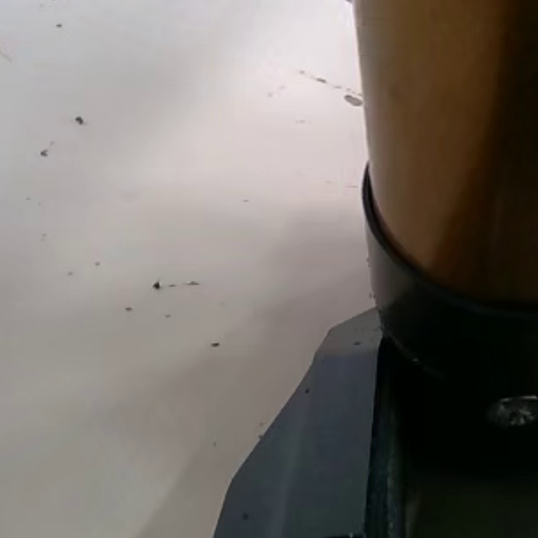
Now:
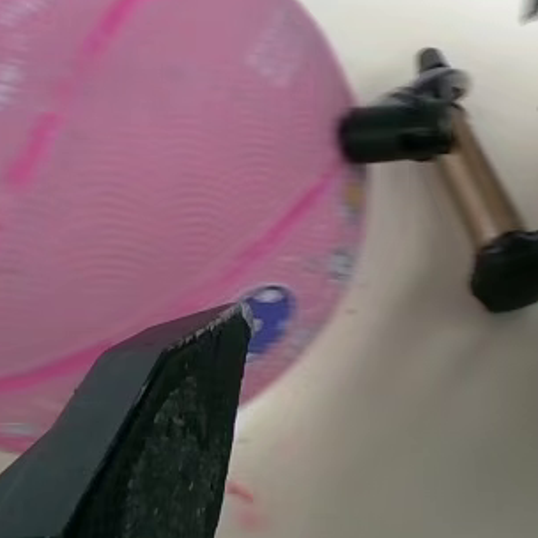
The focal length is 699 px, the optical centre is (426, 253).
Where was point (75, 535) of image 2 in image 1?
on the gripper
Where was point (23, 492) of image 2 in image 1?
on the gripper
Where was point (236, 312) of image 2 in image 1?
on the gripper
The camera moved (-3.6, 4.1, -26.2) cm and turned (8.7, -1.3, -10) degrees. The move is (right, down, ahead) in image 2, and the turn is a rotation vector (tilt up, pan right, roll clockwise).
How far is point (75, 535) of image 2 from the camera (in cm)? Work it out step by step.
Same point in image 1: it moves with the camera, so can't triangulate
Estimated depth: about 5.5 cm
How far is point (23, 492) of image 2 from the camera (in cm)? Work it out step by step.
Same point in image 1: it moves with the camera, so can't triangulate
Estimated depth: about 5.8 cm
